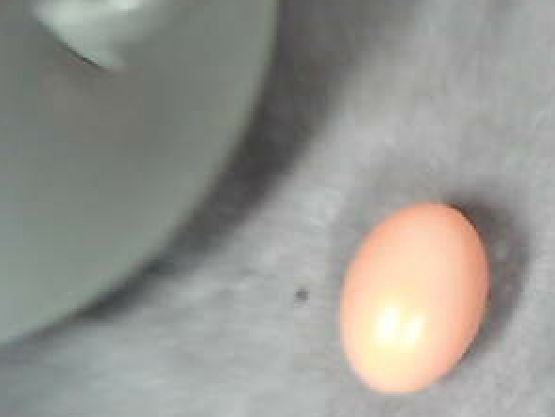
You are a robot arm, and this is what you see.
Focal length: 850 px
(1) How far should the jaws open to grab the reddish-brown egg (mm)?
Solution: roughly 44 mm
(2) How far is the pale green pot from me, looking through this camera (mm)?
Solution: roughly 212 mm
